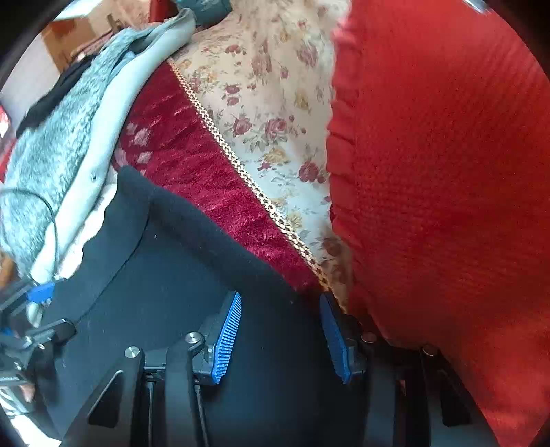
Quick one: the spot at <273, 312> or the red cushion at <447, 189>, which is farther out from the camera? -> The spot at <273, 312> is deeper.
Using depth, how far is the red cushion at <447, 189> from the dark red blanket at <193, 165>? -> The distance is about 223 millimeters.
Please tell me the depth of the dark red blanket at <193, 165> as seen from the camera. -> Its depth is about 204 millimeters.
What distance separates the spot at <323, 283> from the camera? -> Roughly 141 millimeters from the viewpoint.
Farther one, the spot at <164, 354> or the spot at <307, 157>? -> The spot at <307, 157>, I'd say.
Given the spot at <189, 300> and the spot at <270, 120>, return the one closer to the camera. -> The spot at <189, 300> is nearer the lens.
